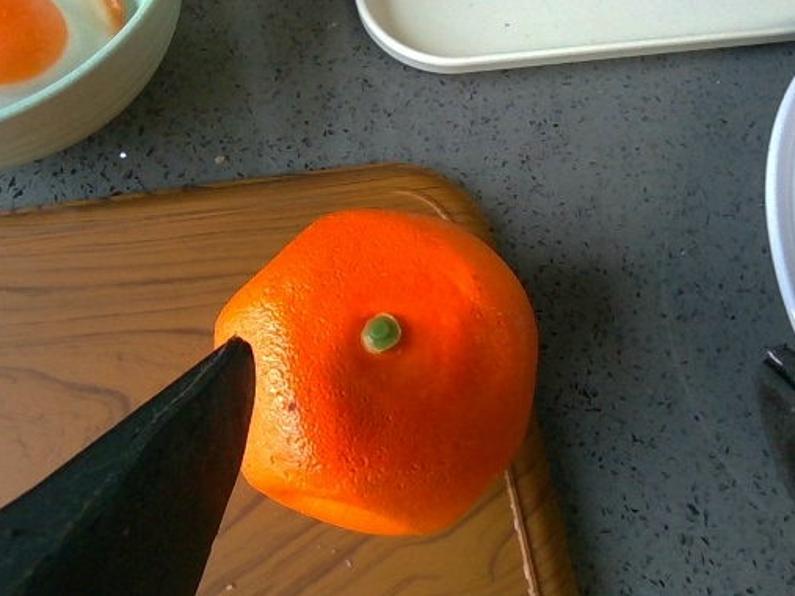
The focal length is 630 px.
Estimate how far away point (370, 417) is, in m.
0.12
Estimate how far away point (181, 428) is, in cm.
7.8
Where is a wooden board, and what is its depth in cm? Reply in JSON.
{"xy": [80, 306], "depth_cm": 17.5}
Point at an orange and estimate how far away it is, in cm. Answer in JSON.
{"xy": [388, 323], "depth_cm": 12.3}
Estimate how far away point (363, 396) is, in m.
0.12
